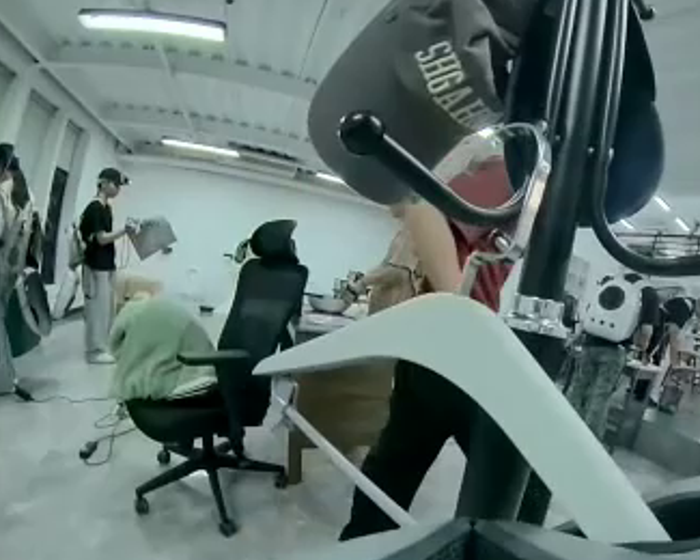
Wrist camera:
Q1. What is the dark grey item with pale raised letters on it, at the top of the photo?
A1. It is a cap.

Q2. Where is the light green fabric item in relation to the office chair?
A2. The light green fabric item is on the seat of the office chair.

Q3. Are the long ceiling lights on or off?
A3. On

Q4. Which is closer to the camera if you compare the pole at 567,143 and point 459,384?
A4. point 459,384

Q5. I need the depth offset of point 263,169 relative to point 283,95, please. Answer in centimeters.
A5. 169.2 centimetres

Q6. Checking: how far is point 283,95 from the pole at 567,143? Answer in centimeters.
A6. 406.0 centimetres

